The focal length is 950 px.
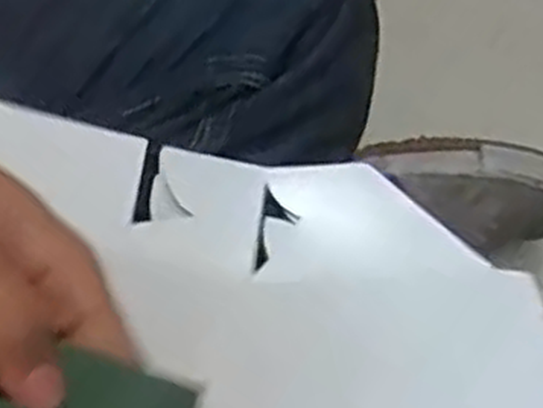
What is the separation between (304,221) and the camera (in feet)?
1.479

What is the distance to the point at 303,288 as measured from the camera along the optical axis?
43.5 cm

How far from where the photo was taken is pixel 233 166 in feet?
1.459

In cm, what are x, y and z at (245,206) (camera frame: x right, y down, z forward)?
(-1.2, 0.1, 44.7)

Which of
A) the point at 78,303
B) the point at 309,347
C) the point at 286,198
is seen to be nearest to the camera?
the point at 78,303

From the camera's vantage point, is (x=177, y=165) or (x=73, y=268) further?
(x=177, y=165)

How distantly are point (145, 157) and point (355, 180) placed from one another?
3.98 inches

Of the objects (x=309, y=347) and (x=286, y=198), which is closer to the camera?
(x=309, y=347)

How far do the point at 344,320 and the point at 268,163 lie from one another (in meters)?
0.083

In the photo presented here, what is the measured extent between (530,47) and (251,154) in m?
0.407

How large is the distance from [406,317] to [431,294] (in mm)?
15

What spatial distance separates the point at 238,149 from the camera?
445mm

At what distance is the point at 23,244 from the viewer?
10.23 inches

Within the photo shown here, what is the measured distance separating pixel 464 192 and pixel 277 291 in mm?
164

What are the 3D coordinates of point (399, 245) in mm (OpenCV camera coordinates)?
(57, 19, 445)

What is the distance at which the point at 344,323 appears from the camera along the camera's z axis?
1.382 feet

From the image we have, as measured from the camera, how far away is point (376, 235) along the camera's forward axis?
44.6cm

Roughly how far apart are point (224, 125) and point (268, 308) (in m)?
0.086

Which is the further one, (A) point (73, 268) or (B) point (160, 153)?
(B) point (160, 153)

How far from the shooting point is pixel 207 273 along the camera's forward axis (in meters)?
0.433

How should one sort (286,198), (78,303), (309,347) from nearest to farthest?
(78,303) < (309,347) < (286,198)

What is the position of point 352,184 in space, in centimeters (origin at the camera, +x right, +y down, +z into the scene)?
(3.7, -0.9, 45.9)

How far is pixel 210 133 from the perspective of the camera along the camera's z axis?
439 mm
